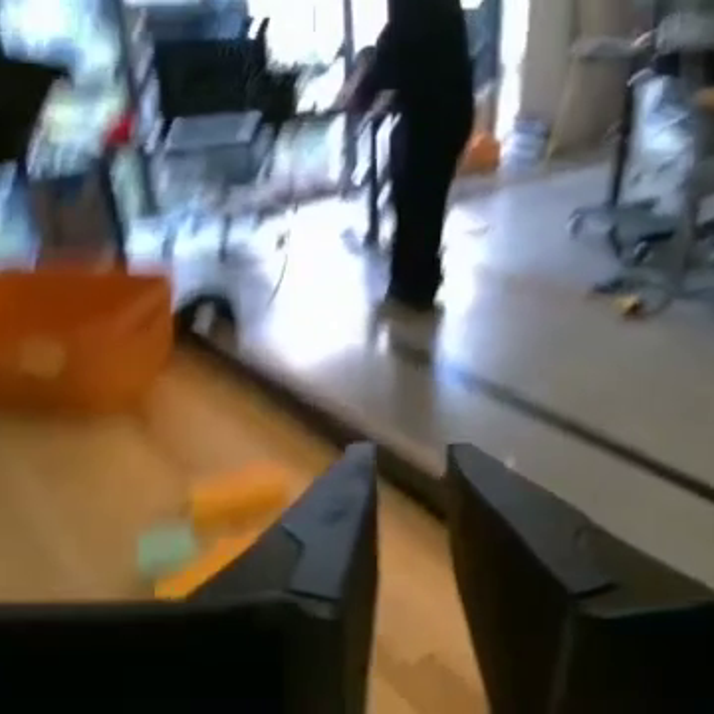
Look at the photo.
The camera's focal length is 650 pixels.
> How long do you think the orange block at column 240, row 496 is (meters)?
approx. 0.064 m
> In this image, is the orange block at column 240, row 496 narrower than 0.02 m?
no
> please estimate depth for the orange block at column 240, row 496
In meters, please.
approx. 0.401 m
